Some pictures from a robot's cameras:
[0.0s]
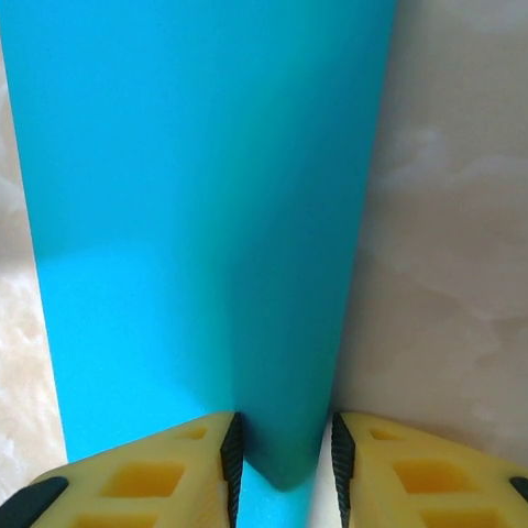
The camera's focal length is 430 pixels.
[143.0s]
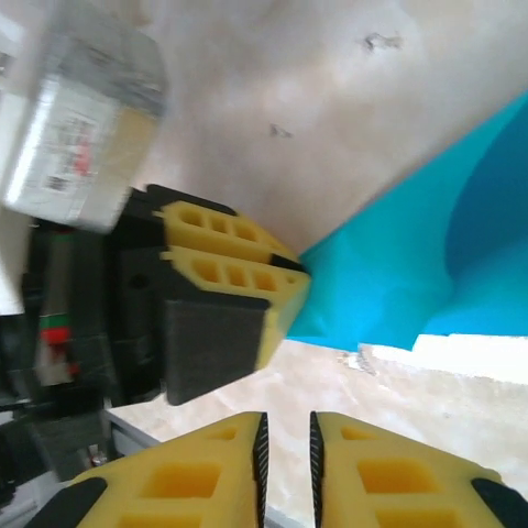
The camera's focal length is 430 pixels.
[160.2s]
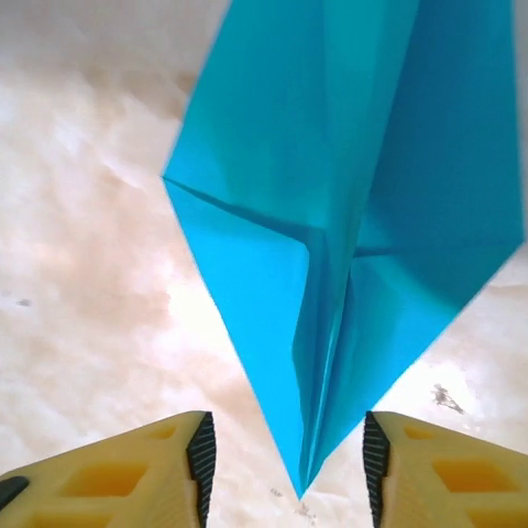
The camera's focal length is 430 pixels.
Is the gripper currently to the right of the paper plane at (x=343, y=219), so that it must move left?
no
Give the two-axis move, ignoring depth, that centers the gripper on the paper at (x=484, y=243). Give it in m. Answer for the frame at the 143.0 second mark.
right 0.059 m, up 0.023 m
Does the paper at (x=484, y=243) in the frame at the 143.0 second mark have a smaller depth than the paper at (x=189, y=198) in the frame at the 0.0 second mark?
no
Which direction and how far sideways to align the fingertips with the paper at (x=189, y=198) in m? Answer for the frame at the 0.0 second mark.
left 0.020 m
